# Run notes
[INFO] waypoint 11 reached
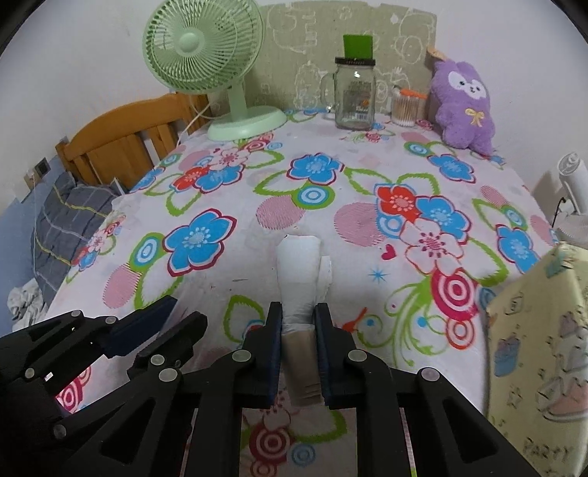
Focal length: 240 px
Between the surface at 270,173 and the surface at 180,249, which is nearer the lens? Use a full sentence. The surface at 180,249 and the surface at 270,173 differ in depth, and the closer of them is the surface at 180,249.
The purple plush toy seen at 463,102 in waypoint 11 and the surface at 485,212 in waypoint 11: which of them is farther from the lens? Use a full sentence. Of the two, the purple plush toy seen at 463,102 in waypoint 11 and the surface at 485,212 in waypoint 11, the farther is the purple plush toy seen at 463,102 in waypoint 11.
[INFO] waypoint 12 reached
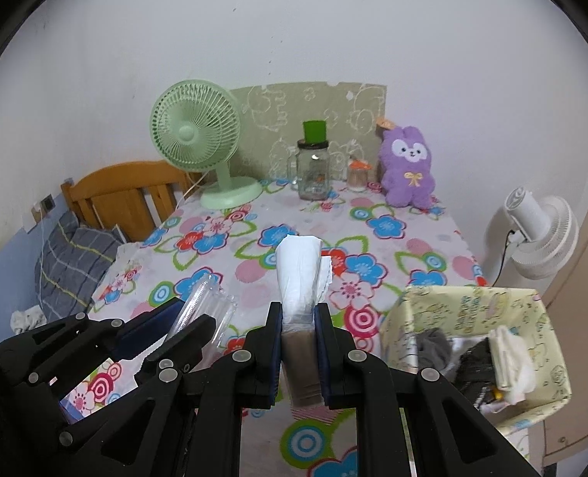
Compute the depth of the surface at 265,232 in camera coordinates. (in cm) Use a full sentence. In camera coordinates, the surface at 265,232 has a depth of 46.9cm.
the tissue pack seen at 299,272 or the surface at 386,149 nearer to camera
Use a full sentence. Checking the tissue pack seen at 299,272 against the surface at 386,149, the one with less depth is the tissue pack seen at 299,272.
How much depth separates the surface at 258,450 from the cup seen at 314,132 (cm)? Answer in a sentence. The depth of the cup seen at 314,132 minus the depth of the surface at 258,450 comes out to 31.2cm.
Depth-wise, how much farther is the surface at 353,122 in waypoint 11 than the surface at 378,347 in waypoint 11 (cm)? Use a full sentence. From the camera, the surface at 353,122 in waypoint 11 is more distant than the surface at 378,347 in waypoint 11 by 23.7cm.
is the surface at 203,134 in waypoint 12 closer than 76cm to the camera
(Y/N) Y
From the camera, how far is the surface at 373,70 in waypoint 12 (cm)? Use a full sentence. Along the camera's viewing axis, the surface at 373,70 in waypoint 12 is 46.6cm out.
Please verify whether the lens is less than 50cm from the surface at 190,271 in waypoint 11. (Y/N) Y
